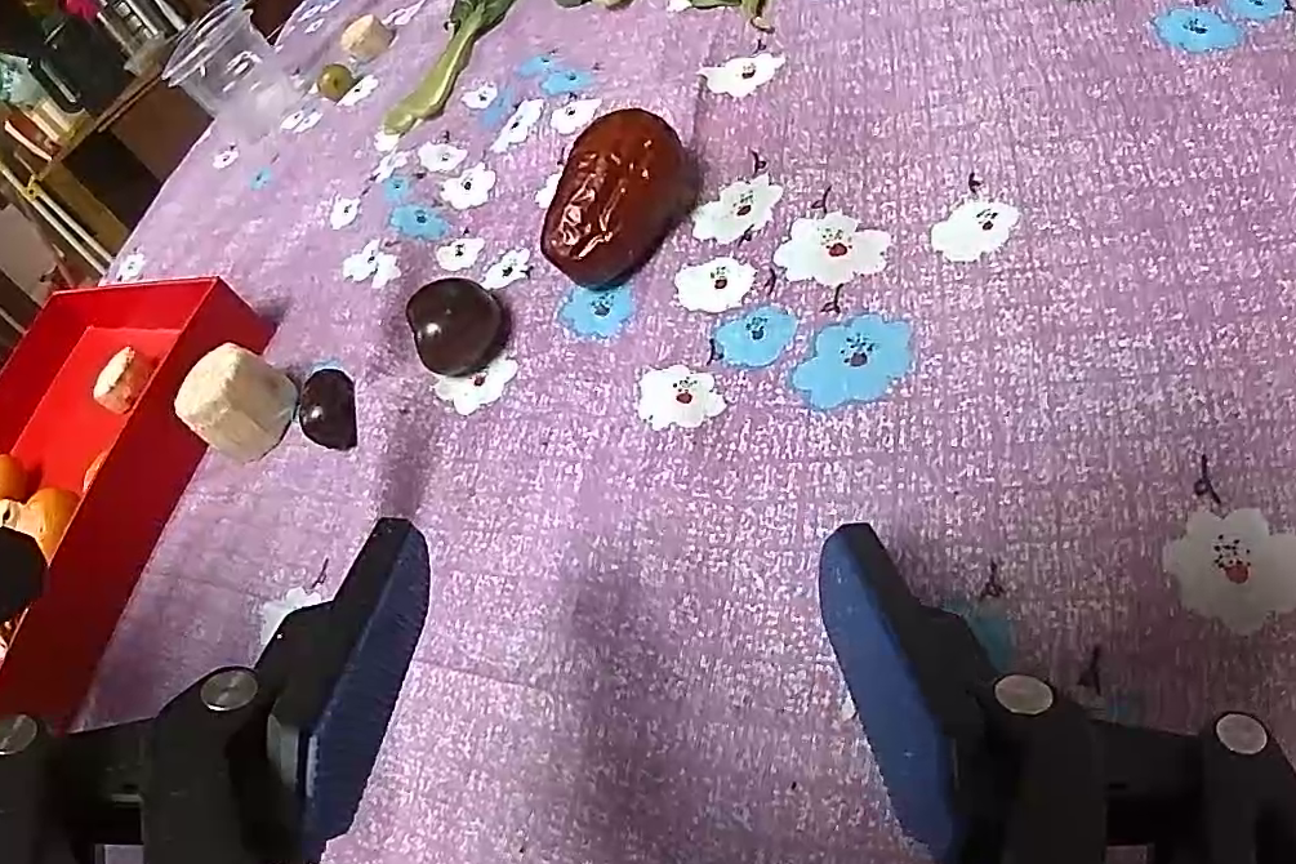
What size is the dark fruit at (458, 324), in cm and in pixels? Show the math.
Actual span ≈ 2.7 cm
Edges: (443, 279), (474, 372)
Apparent span = sqrt((474 - 443)^2 + (372 - 279)^2) = 98 px
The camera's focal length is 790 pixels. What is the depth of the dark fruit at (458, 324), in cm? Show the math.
Depth = focal length * actual span / apparent span = 790 * 2.7 / 98 = 21.8 cm
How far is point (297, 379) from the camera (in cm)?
26.4
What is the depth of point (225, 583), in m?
0.214
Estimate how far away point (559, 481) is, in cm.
17.8
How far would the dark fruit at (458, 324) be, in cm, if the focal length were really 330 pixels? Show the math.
Depth = focal length * actual span / apparent span = 330 * 2.7 / 98 = 9.1 cm
